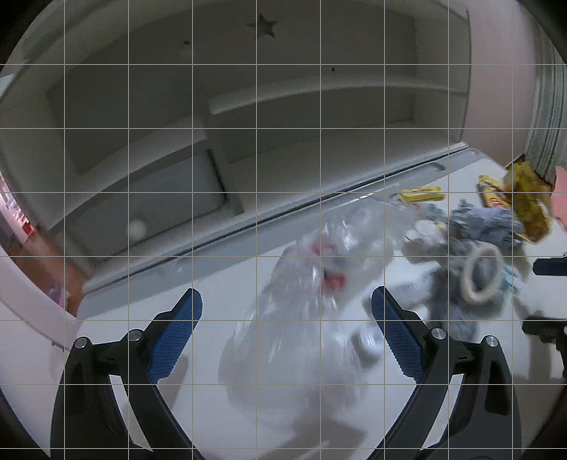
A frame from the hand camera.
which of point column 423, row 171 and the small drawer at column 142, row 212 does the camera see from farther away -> point column 423, row 171
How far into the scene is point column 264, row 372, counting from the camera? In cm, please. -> 13.6cm
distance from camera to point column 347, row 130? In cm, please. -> 39.5cm
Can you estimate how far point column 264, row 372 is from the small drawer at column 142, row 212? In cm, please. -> 21.3cm
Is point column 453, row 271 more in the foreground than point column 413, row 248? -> yes
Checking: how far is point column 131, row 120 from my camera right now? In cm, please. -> 23.6cm
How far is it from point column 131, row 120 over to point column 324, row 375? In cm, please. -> 38.8cm
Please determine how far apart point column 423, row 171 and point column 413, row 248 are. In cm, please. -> 16.5cm
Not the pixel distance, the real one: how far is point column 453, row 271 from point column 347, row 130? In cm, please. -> 35.1cm
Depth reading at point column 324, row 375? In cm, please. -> 13.0cm
